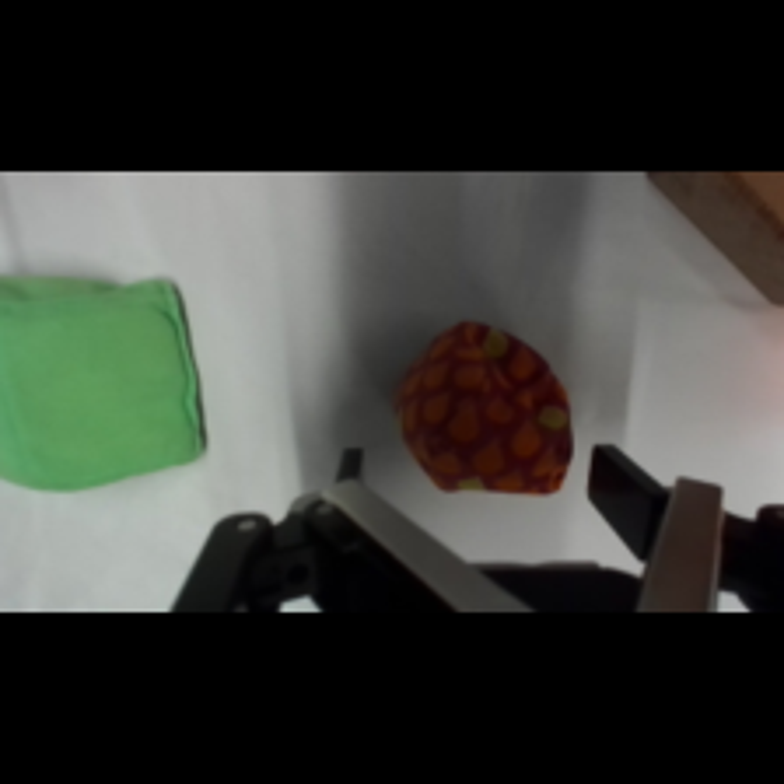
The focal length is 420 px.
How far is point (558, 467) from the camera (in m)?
0.156
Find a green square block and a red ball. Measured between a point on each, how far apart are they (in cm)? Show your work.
Green square block: pixel (96, 383), depth ≈ 16.8 cm
Red ball: pixel (484, 407), depth ≈ 15.1 cm
Offset across the image ≈ 15.1 cm
Depth offset = 16.8 - 15.1 = 1.7 cm
Straight-line distance = sqrt(offset across the image^2 + depth offset^2) = sqrt(15.1^2 + 1.7^2) = 15.2 cm
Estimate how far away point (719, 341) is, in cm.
19.2
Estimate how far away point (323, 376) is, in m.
0.197
